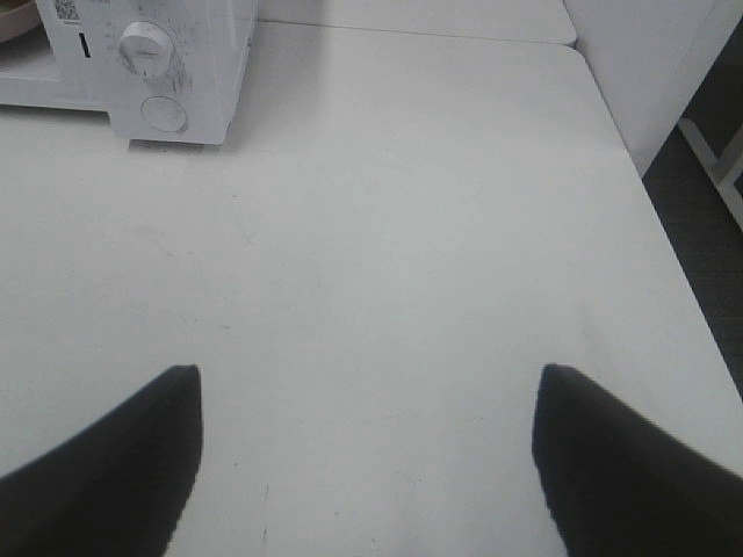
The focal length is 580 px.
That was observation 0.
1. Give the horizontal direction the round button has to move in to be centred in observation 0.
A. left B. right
B
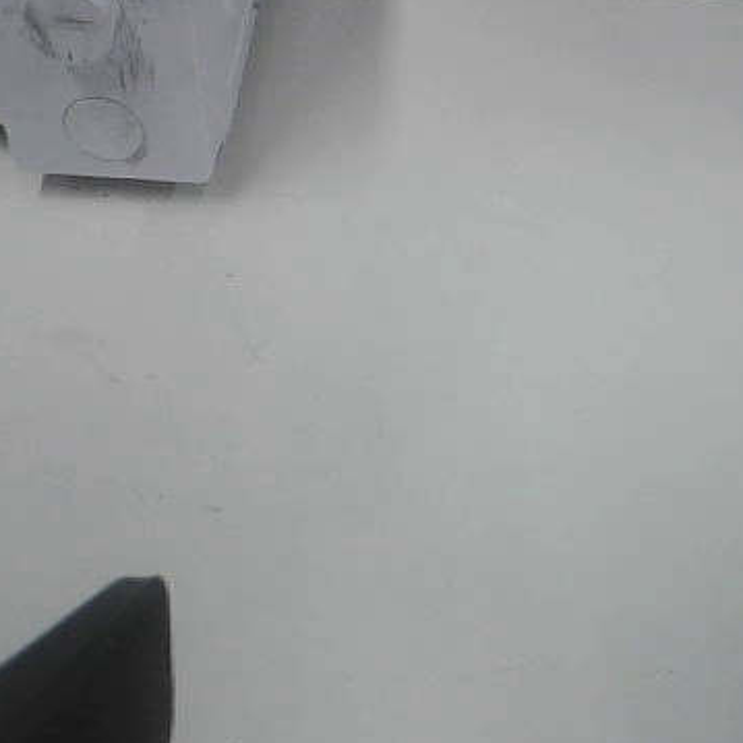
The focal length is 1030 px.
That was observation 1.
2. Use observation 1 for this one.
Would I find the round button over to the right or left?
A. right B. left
B
